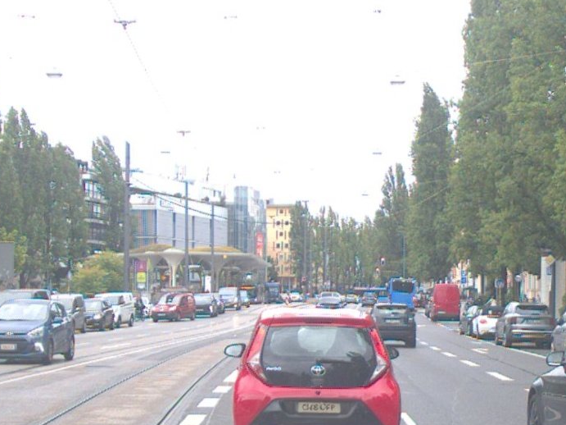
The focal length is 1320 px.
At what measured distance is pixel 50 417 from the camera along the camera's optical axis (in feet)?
58.3

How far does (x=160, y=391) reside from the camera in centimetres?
2234

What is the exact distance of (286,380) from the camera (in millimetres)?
11962

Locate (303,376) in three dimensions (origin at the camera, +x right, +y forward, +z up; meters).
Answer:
(0.19, 11.93, -1.41)

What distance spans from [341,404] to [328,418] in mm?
166

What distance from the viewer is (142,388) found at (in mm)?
23339

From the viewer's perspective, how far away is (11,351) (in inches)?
1262

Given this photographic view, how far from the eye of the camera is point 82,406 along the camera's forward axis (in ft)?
64.1

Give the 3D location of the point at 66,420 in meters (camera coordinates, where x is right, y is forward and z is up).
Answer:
(-2.79, 17.27, -2.56)

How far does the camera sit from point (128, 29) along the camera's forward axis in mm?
20792

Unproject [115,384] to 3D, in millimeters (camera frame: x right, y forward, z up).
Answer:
(-3097, 24710, -3043)

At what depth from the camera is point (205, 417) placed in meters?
17.7

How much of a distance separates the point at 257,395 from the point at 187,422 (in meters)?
5.14

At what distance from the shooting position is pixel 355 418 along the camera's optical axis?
1192 cm
